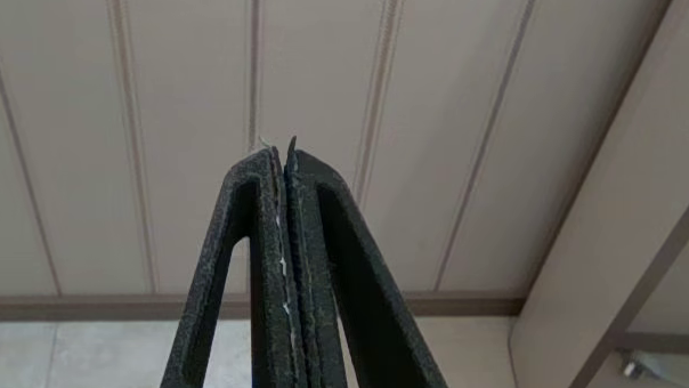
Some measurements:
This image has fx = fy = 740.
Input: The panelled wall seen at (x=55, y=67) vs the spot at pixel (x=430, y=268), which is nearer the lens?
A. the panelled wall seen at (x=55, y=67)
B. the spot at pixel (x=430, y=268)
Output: A
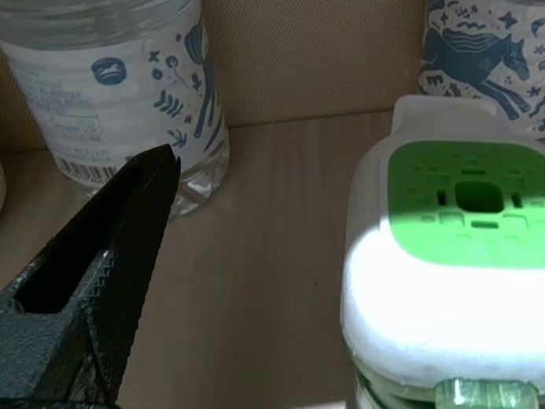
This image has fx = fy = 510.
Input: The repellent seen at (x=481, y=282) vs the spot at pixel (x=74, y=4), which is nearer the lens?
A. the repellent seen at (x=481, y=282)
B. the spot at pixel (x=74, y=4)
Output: A
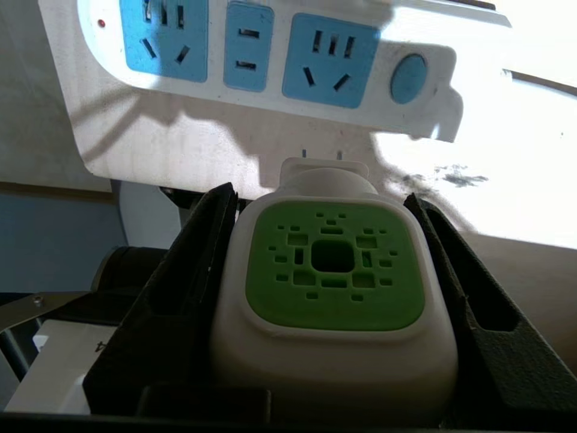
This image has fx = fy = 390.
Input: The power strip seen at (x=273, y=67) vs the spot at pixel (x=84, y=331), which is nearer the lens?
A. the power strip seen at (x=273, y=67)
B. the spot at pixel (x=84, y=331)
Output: A
